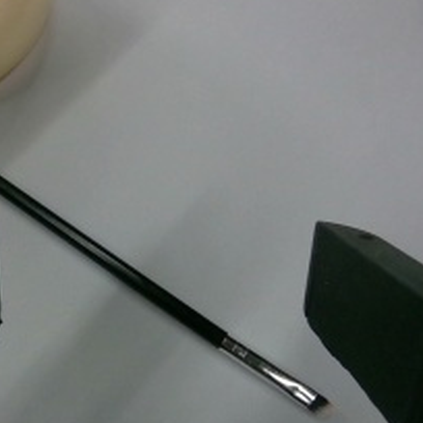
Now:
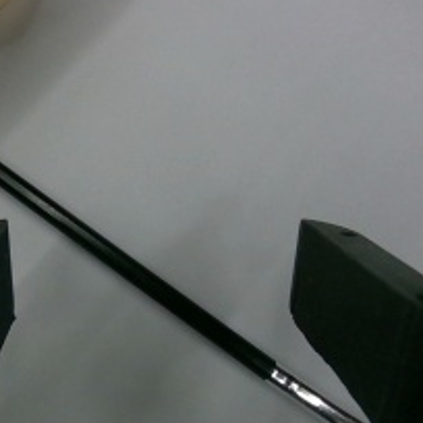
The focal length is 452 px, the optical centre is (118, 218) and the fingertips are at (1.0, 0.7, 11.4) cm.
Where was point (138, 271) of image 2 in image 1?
[131, 272]
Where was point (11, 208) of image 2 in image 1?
[17, 218]
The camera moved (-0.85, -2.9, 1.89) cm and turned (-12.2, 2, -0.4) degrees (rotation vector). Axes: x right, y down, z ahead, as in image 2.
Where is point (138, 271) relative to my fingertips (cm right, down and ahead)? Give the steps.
Match in image 1: (131, 272)
Lens distortion: small
With the camera's turn undone = (131, 272) rotated by (12.2, -2, 0.4) degrees = (115, 175)
Shift in y = 175 - 271 = -96 px
Pixels from centre = 175 - 218 = -43 px
Depth = (focal length * move down - pixels from centre * move ahead) / shift = (452 * (-2.9) - (-43) * 1.89) / (-96) = (-1310.8 - (-81.27)) / (-96) = -1229.53 / (-96) = 12.8 cm
Right of the camera = (x - centre x) * depth / focal length = (138 - 118) * 12.8 / 452 = 0.6 cm
Down from the camera = (y - centre y) * depth / focal length = (271 - 218) * 12.8 / 452 = 1.5 cm
From the fingertips = (right, down, depth) - fingertips = (0.6, 1.5, 12.8) - (1.0, 0.7, 11.4) = (-0.4, 0.8, 1.4) cm
Between the fingers? maybe
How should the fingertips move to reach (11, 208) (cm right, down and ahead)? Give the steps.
Match in image 1: (17, 218)
Lens distortion: small
With the camera's turn undone = (17, 218) rotated by (12.2, -2, 0.4) degrees = (-2, 119)
Shift in y = 119 - 208 = -89 px
Pixels from centre = 119 - 218 = -99 px
Depth = (focal length * move down - pixels from centre * move ahead) / shift = (452 * (-2.9) - (-99) * 1.89) / (-89) = (-1310.8 - (-187.11)) / (-89) = -1123.69 / (-89) = 12.6 cm
Right of the camera = (x - centre x) * depth / focal length = (11 - 118) * 12.6 / 452 = -3.0 cm
Down from the camera = (y - centre y) * depth / focal length = (208 - 218) * 12.6 / 452 = -0.3 cm
From the fingertips = (right, down, depth) - fingertips = (-3.0, -0.3, 12.6) - (1.0, 0.7, 11.4) = (-4.0, -1.0, 1.2) cm
Between the fingers? maybe
